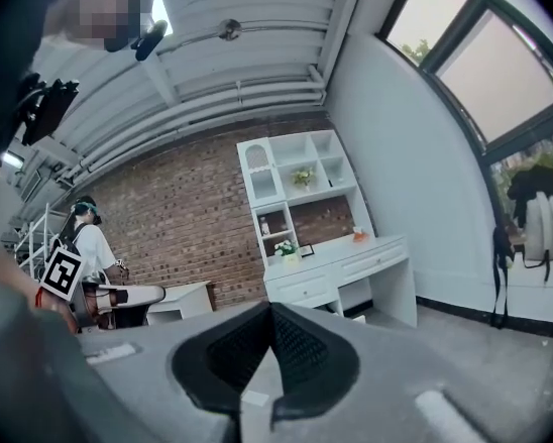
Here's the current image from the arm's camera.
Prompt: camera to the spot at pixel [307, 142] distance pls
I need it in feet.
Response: approx. 4.8 ft

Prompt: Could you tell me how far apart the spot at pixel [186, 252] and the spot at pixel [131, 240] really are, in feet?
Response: approx. 2.6 ft

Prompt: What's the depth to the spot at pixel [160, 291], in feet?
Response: approx. 0.7 ft

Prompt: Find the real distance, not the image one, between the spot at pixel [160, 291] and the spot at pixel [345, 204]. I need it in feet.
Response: approx. 5.8 ft

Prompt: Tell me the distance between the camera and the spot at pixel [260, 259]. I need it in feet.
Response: approx. 4.8 ft

